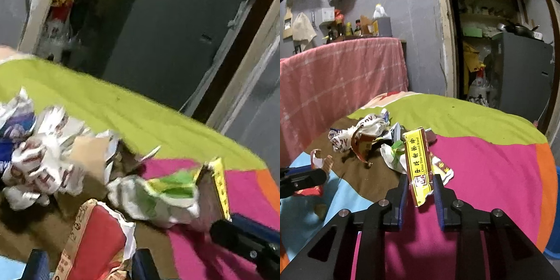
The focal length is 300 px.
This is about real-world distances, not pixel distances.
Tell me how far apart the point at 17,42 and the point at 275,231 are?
0.700 metres

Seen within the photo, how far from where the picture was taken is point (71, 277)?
0.099 metres

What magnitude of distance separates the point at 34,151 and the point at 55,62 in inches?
61.02

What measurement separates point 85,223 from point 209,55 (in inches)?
51.93

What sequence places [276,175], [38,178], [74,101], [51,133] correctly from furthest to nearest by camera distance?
[276,175], [74,101], [51,133], [38,178]

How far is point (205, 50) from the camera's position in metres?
1.282

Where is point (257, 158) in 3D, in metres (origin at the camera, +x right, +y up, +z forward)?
(0.158, -0.020, 0.372)

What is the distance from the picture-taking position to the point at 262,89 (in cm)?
100.1

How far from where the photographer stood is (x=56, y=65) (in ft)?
1.294

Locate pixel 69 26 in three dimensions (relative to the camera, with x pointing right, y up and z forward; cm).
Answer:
(-37.1, 65.7, 155.8)

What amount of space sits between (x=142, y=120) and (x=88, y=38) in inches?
45.96

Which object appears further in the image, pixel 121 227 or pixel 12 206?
pixel 12 206

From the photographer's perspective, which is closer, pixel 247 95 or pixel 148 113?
pixel 148 113

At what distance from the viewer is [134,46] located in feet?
3.784

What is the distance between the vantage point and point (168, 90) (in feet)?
4.380

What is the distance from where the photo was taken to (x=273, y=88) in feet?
3.292

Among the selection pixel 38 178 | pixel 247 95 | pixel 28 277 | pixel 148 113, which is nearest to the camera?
pixel 28 277

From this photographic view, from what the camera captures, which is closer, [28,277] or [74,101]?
[28,277]

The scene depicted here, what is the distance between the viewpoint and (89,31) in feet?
4.602

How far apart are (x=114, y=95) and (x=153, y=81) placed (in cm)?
92.0

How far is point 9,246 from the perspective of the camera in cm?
13.6

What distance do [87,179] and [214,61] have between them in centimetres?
129.3

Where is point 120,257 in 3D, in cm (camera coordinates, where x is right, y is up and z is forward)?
(-0.6, -4.1, 9.9)
